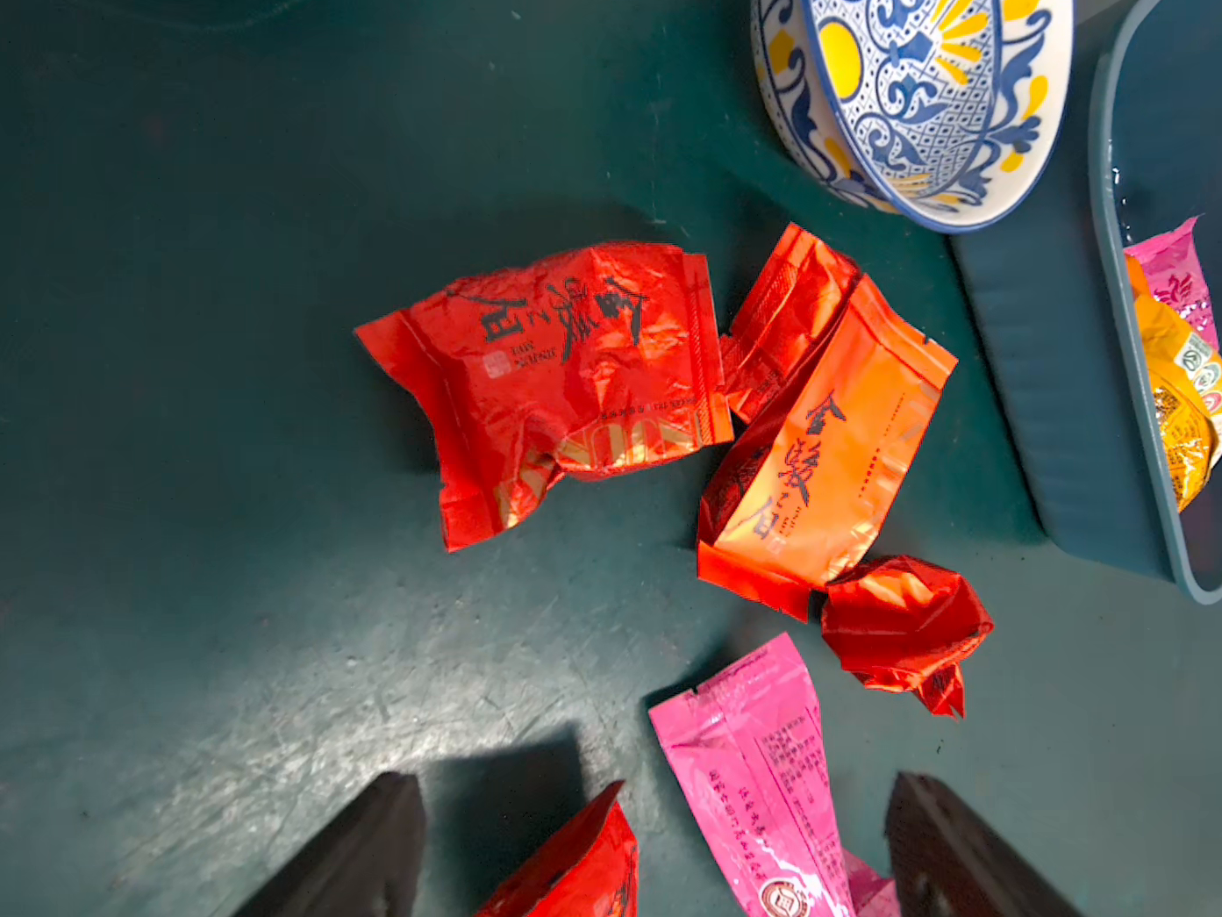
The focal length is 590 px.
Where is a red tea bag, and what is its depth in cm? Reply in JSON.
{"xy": [558, 360], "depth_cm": 14.0}
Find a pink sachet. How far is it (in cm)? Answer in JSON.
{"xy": [739, 733], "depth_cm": 19.2}
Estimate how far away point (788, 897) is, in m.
0.189
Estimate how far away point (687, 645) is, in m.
0.198
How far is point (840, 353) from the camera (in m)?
0.178
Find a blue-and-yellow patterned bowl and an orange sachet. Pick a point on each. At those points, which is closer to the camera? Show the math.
Blue-and-yellow patterned bowl: pixel (915, 68), depth: about 20.6 cm
Orange sachet: pixel (798, 499), depth: about 18.3 cm
Comparison: 18.3 < 20.6
Answer: orange sachet
